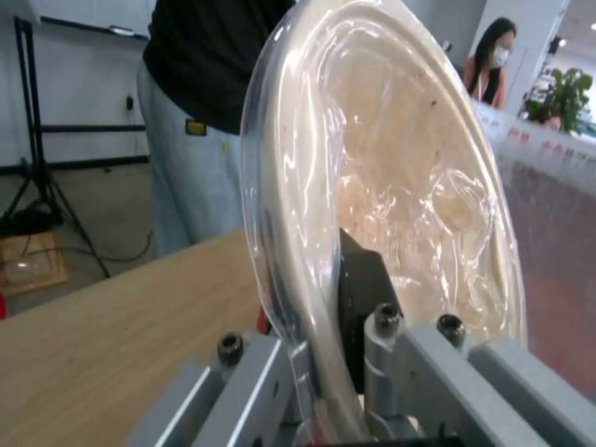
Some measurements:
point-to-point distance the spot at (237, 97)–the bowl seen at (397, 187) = 62 centimeters
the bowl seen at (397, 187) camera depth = 20 centimeters
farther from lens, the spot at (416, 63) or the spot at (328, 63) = the spot at (416, 63)
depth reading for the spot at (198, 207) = 80 centimeters
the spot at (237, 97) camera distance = 73 centimeters
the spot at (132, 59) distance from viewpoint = 226 centimeters
